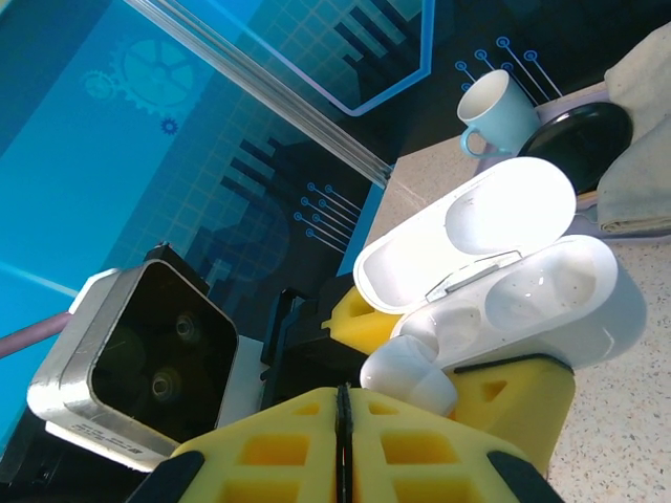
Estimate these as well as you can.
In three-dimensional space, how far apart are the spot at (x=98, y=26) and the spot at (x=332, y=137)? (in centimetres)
46.5 centimetres
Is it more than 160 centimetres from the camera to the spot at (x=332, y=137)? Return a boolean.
false
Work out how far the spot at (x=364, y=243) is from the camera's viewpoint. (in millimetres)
877 millimetres
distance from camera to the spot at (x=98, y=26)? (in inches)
26.9 inches
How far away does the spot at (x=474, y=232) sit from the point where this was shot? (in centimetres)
10.0 centimetres
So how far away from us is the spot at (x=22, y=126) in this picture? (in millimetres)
625 millimetres
